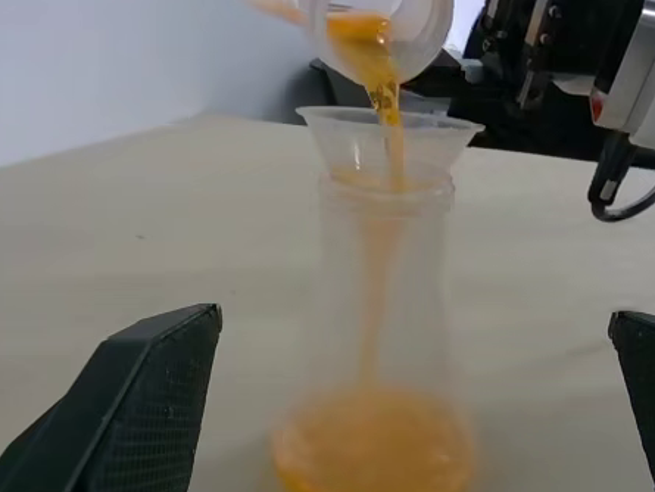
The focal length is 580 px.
How much distance separates the camera from pixel 651,124 in m? Roughly is fine. Answer: 0.20 m
Check whether the distance from the camera to pixel 91,392 is below 0.03 m. Return a boolean. Answer: false
Find the distance between pixel 504,75 and the camera. (Unit: m) Roughly is fine. Answer: 0.24 m
At what distance from the camera does pixel 200,385 appear in m? Roughly is fine. Answer: 0.09 m
What's the z-distance of pixel 172,483 from the camera in m? Roughly is fine. Answer: 0.08 m
